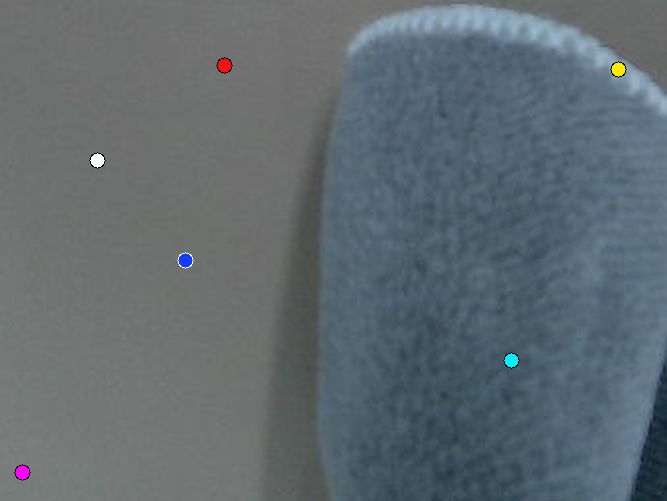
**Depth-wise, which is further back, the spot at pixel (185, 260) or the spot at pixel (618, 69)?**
The spot at pixel (185, 260).

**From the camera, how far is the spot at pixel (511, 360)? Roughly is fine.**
15 cm.

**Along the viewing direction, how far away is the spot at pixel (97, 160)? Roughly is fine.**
18 cm.

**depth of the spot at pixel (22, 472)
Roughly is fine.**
20 cm.

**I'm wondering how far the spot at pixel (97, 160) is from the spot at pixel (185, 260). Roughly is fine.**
3 cm.

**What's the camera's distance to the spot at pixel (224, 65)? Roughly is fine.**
18 cm.

